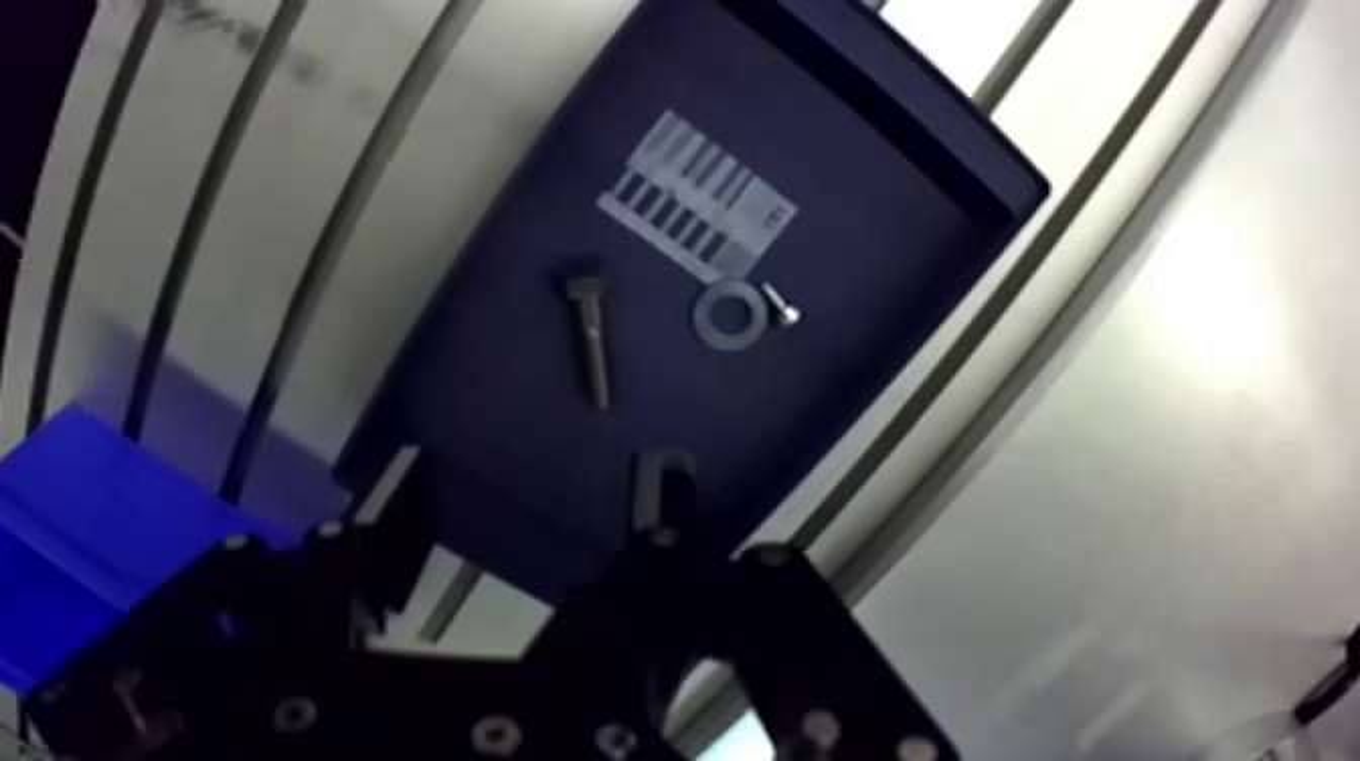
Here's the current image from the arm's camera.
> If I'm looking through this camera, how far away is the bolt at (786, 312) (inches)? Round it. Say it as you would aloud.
Nine inches
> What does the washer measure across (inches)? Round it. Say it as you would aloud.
One inch
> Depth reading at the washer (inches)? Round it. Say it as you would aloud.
Nine inches
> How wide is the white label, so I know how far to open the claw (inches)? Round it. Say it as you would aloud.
Two inches
